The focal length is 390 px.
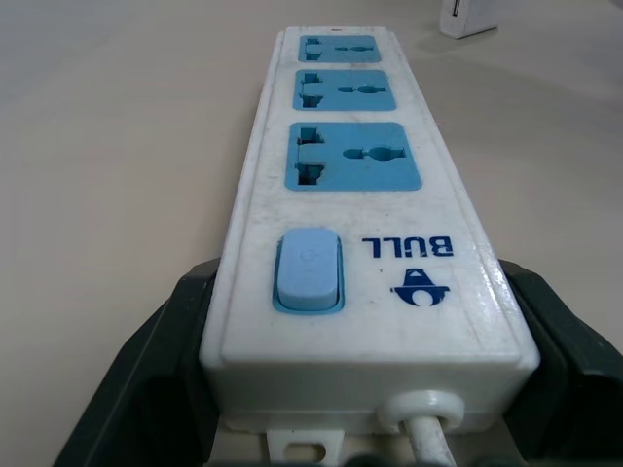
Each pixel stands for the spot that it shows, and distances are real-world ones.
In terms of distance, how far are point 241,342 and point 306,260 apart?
18 millimetres

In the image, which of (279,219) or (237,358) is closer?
(237,358)

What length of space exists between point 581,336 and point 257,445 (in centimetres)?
6.5

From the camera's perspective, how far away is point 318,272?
0.221 ft

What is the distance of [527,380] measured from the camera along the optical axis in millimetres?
64

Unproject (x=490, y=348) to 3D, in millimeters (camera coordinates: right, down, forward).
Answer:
(29, 18, 61)

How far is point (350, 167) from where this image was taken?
96 millimetres

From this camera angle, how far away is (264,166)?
9.8cm

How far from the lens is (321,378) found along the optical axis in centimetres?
6.3

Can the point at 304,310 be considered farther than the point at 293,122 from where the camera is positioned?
No

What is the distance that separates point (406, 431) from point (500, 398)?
18 millimetres

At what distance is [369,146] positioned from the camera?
0.337ft

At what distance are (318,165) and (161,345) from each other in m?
0.056

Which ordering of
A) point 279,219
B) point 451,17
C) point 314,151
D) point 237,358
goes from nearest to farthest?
point 237,358
point 279,219
point 314,151
point 451,17

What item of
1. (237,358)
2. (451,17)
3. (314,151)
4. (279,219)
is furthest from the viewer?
(451,17)

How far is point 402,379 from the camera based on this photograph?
0.208 ft

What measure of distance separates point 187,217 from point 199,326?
69 mm

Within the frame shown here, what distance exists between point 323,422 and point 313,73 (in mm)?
117

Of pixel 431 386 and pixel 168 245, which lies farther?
pixel 168 245

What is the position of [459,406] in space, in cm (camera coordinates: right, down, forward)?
(2.6, 3.0, 6.7)

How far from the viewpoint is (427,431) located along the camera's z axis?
65mm

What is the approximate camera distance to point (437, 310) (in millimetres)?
66

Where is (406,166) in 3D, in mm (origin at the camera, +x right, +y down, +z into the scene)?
(24, -17, 95)
